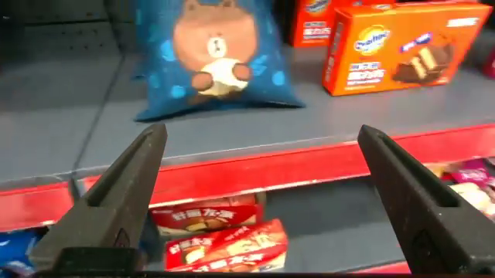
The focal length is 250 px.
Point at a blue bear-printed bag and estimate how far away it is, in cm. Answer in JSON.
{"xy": [213, 54], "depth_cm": 25.4}
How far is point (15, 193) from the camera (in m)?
0.233
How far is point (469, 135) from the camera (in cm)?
28.9
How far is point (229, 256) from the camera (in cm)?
50.5
